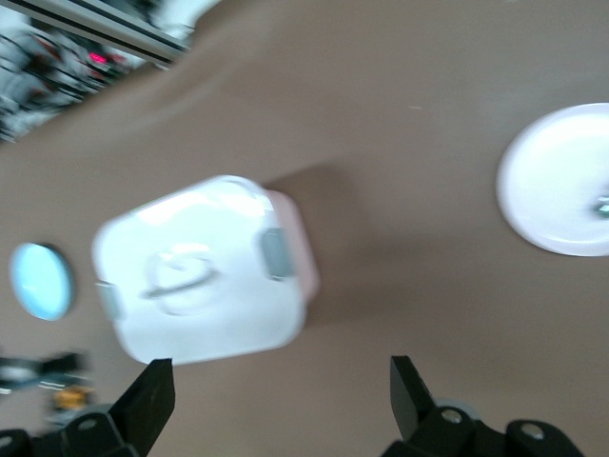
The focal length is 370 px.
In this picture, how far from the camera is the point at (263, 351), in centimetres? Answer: 67.7 centimetres.
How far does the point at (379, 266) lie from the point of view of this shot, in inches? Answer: 22.6 inches.
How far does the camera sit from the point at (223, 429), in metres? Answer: 0.741 metres.
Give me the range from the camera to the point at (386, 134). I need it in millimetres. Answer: 542 millimetres.
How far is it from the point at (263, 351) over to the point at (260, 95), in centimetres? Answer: 45.1 centimetres.
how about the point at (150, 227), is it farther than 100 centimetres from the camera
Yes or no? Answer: No.
